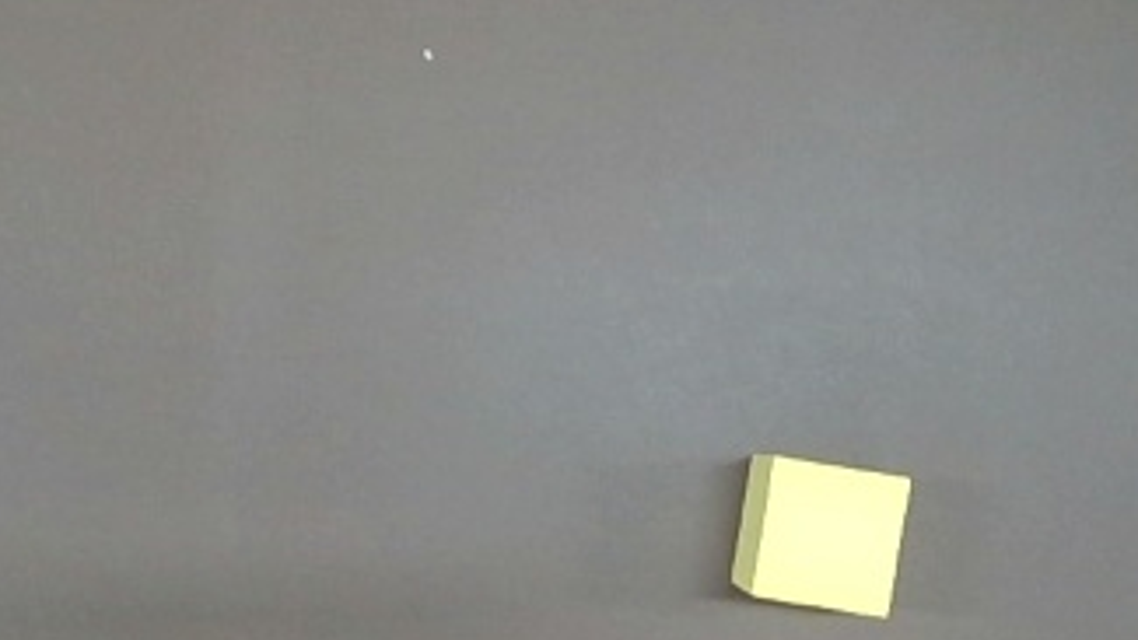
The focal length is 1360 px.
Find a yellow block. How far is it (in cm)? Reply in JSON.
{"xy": [821, 526], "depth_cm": 58.7}
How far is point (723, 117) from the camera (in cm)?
64.5
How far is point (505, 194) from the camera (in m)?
0.649
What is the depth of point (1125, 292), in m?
0.639
